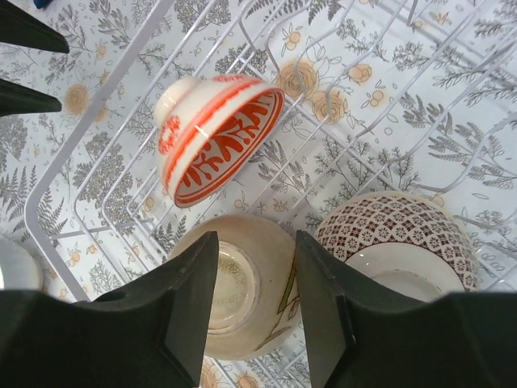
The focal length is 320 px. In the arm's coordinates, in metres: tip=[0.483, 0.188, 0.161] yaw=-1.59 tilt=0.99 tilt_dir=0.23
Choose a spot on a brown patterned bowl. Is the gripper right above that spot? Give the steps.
Brown patterned bowl: at (396, 234)
Going straight down, the gripper lands at: (315, 230)
Gap right in the image: about 0.064 m
Gap up in the image: about 0.001 m
Image right, in the arm's axes = (cos(yaw), sin(yaw)) = (cos(-1.59), sin(-1.59)) = (-0.019, -1.000)
Image up, in the arm's axes = (-sin(yaw), cos(yaw)) = (1.000, -0.019)
Move = gap right * image right + gap up * image up = 0.064 * (-0.019, -1.000) + 0.001 * (1.000, -0.019) = (0.000, -0.064) m
Target = tip + move = (0.483, 0.188) + (0.000, -0.064) = (0.483, 0.124) m
Length of the move = sqrt(0.000^2 + (-0.064)^2) = 0.064 m
Lined up (within 0.02 m)? 0.064 >= 0.02, so no
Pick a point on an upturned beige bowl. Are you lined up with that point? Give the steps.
Upturned beige bowl: at (242, 283)
Going straight down, the gripper lands at: (315, 230)
Gap right in the image: about -0.028 m
Gap up in the image: about -0.032 m
Image right, in the arm's axes = (cos(yaw), sin(yaw)) = (cos(-1.59), sin(-1.59)) = (-0.019, -1.000)
Image up, in the arm's axes = (-sin(yaw), cos(yaw)) = (1.000, -0.019)
Move = gap right * image right + gap up * image up = -0.028 * (-0.019, -1.000) + (-0.032) * (1.000, -0.019) = (-0.031, 0.029) m
Target = tip + move = (0.483, 0.188) + (-0.031, 0.029) = (0.452, 0.217) m
Length of the move = sqrt((-0.031)^2 + 0.029^2) = 0.042 m
Lined up (within 0.02 m)? 0.042 >= 0.02, so no
